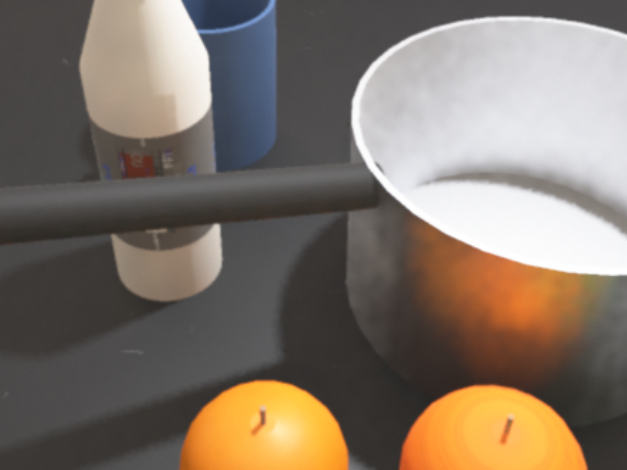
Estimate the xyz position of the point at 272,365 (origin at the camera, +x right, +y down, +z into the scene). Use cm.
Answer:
(-2.1, 6.8, 45.2)

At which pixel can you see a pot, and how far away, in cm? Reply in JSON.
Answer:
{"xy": [509, 178], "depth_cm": 55.9}

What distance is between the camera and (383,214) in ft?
1.290

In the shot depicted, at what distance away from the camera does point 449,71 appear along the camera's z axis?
0.501 metres

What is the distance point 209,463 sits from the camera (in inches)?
13.61

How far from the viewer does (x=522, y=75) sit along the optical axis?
512mm

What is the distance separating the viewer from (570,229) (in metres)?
0.526

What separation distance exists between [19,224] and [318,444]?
0.146 meters

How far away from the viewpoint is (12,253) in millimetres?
505

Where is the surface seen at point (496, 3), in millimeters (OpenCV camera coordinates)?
(156, -197, 729)

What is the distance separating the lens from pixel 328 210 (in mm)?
385

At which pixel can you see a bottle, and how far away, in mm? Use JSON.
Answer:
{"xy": [145, 75], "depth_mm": 382}

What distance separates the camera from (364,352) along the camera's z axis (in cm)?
46.0
